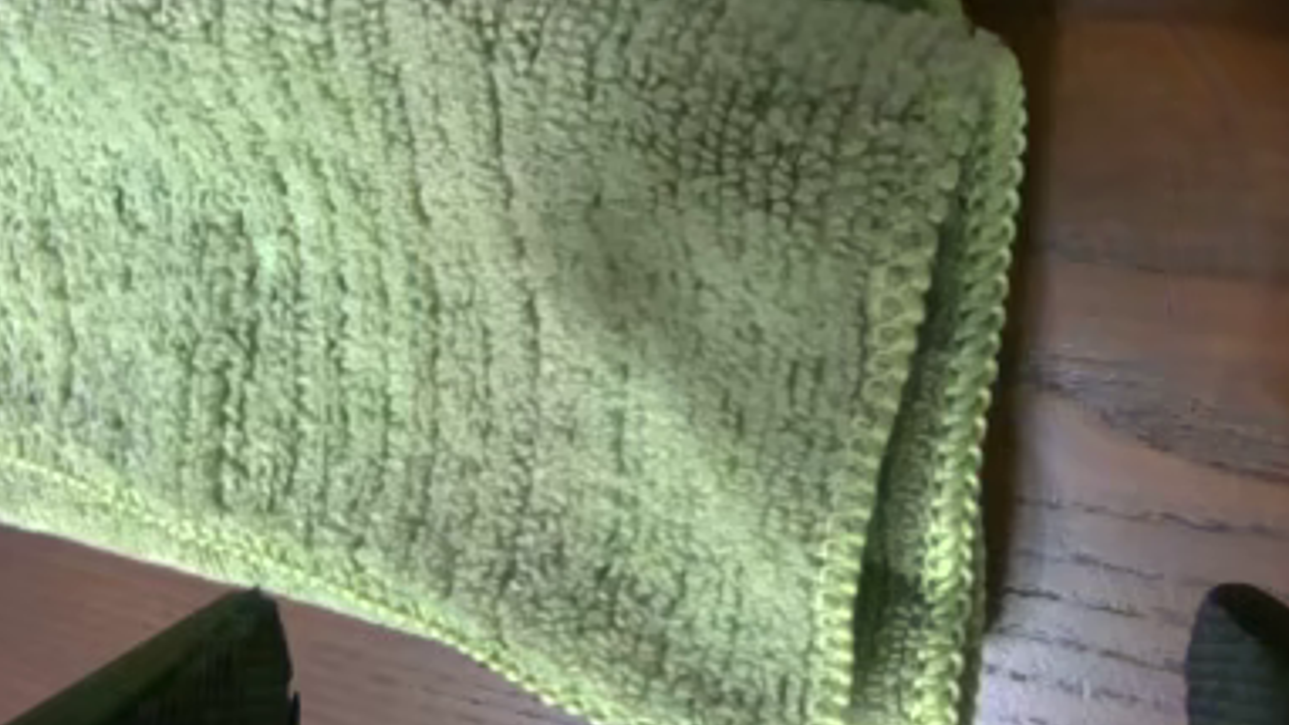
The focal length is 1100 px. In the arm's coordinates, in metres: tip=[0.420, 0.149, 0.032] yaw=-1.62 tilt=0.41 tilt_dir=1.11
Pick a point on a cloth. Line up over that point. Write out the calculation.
Cloth: at (339, 106)
Where the gripper would land: (789, 567)
Gap right in the image ≈ -0.055 m
Gap up in the image ≈ 0.044 m
Image right, in the arm's axes = (cos(yaw), sin(yaw)) = (cos(-1.62), sin(-1.62)) = (-0.049, -0.999)
Image up, in the arm's axes = (-sin(yaw), cos(yaw)) = (0.999, -0.049)
Move = gap right * image right + gap up * image up = -0.055 * (-0.049, -0.999) + 0.044 * (0.999, -0.049) = (0.047, 0.053) m
Target = tip + move = (0.420, 0.149) + (0.047, 0.053) = (0.467, 0.202) m
Distance to move = sqrt(0.047^2 + 0.053^2) = 0.071 m
Lined up to begin with (within 0.02 m)? 0.071 >= 0.02, so no
